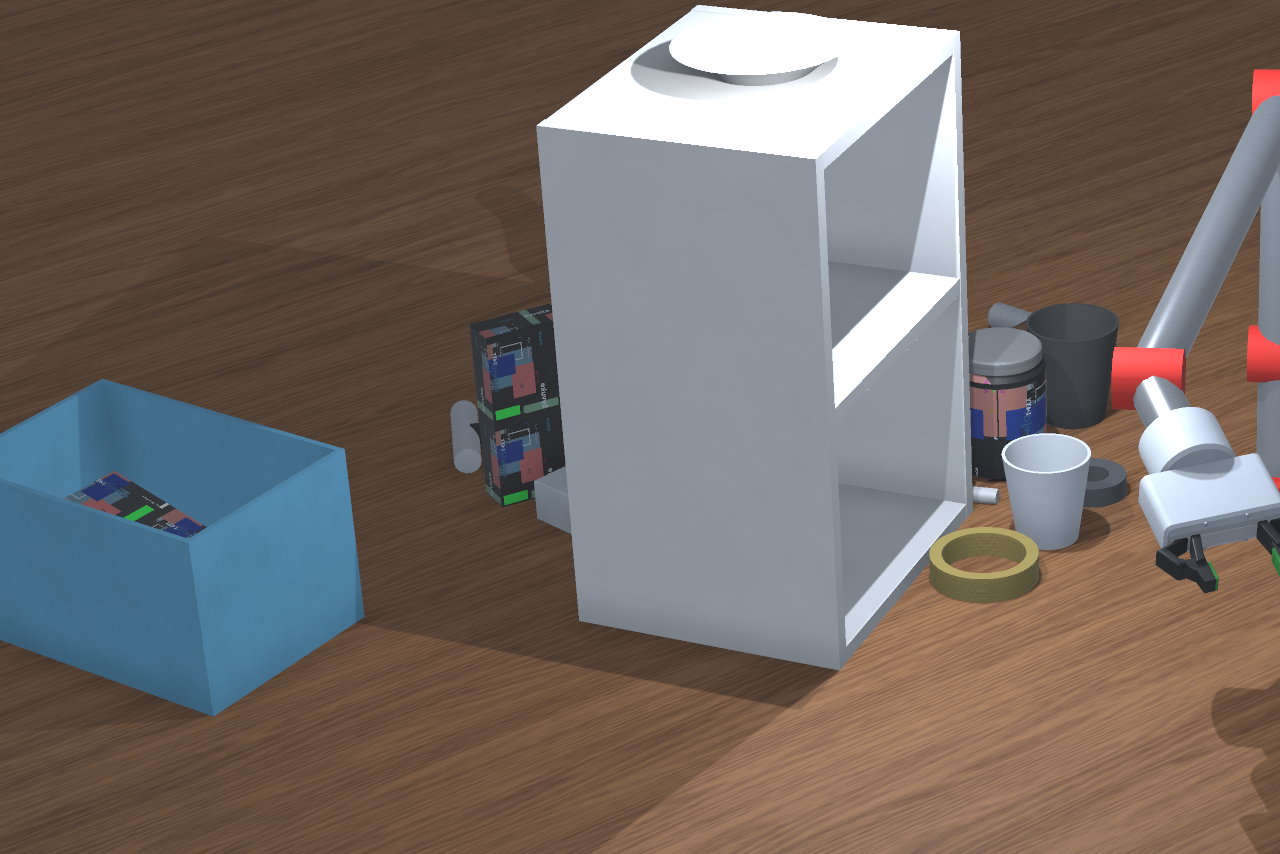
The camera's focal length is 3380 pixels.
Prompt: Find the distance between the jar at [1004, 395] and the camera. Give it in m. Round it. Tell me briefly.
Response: Depth: 3.2 metres.

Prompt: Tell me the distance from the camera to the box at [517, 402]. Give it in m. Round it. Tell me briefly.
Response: 3.2 metres or so.

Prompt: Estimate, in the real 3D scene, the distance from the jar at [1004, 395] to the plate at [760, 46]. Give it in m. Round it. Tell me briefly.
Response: roughly 0.4 metres

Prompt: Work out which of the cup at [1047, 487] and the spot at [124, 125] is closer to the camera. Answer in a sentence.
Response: The cup at [1047, 487] is nearer the lens.

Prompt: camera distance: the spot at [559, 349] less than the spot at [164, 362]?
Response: Yes.

